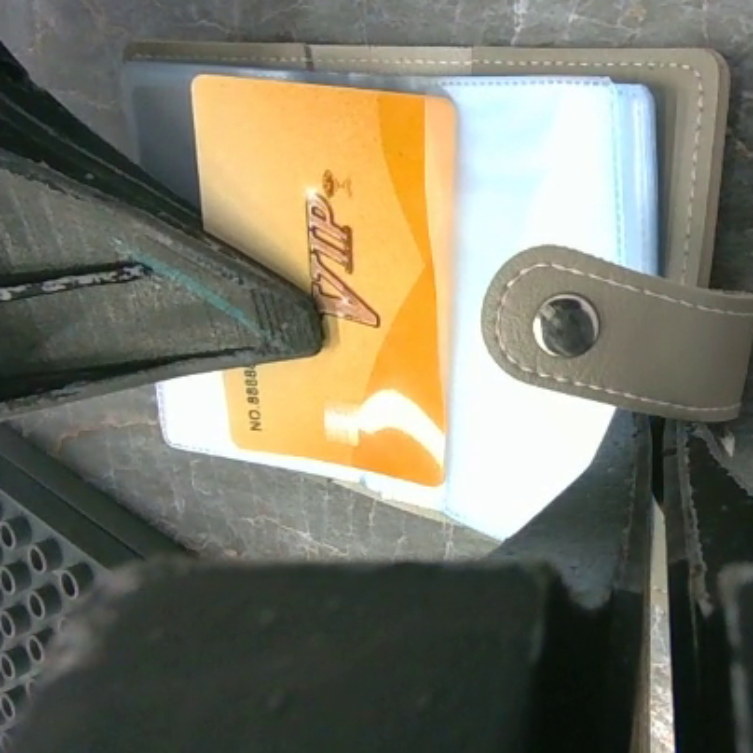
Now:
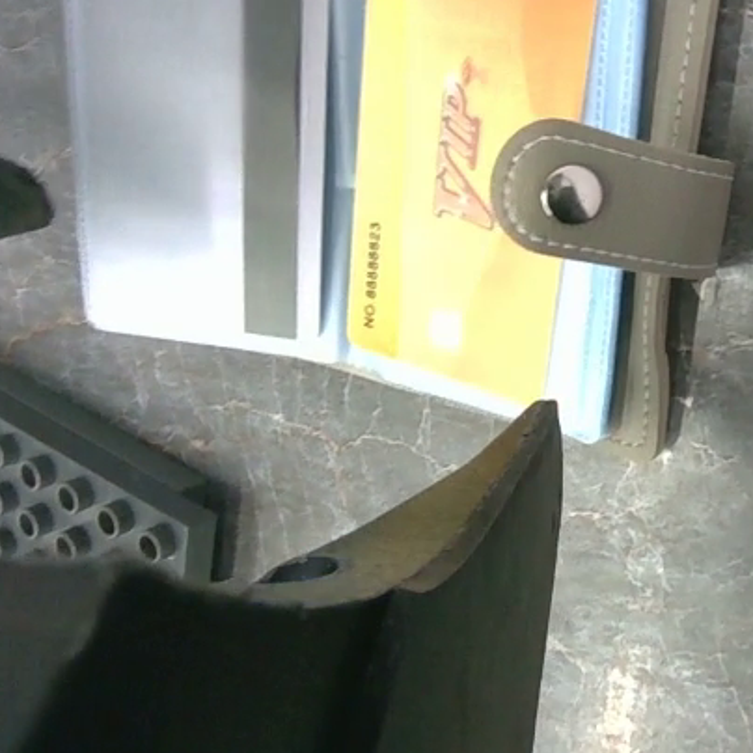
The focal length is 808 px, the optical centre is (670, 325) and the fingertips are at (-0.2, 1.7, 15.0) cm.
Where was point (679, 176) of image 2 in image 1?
[689, 313]
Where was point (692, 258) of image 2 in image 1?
[704, 401]
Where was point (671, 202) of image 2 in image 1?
[681, 340]
